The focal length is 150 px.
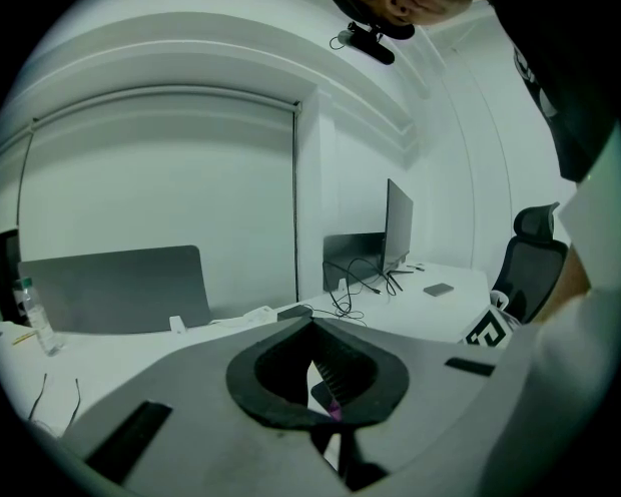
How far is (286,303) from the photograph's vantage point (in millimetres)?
834

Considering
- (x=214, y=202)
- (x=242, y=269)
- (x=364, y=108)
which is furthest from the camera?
(x=364, y=108)

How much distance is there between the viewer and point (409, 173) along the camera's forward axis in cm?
112.4

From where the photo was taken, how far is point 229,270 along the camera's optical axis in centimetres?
65.1

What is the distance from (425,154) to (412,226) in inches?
26.06

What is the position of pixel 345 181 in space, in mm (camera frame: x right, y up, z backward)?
(175, 339, -717)

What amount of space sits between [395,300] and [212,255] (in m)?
0.798

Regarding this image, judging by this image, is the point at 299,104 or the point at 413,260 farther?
the point at 413,260

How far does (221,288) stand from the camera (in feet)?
2.091

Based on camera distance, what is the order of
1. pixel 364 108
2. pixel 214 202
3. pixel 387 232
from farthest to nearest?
pixel 364 108, pixel 214 202, pixel 387 232

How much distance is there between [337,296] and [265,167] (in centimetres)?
69.7

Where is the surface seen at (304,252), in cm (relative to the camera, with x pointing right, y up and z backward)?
(-2.9, -1.8, -77.8)

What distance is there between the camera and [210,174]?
55.7 centimetres

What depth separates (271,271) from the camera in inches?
30.21

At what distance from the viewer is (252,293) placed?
722 millimetres

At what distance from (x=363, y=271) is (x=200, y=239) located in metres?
0.780

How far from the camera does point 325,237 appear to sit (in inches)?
23.11

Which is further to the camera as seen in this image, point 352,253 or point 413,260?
point 413,260

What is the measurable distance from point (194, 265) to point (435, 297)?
0.885 meters

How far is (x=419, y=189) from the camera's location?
1091 millimetres

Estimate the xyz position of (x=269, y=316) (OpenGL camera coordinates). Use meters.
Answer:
(-0.126, -0.210, -0.439)

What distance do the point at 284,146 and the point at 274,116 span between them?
19.3 centimetres

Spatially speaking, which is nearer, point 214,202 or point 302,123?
point 214,202
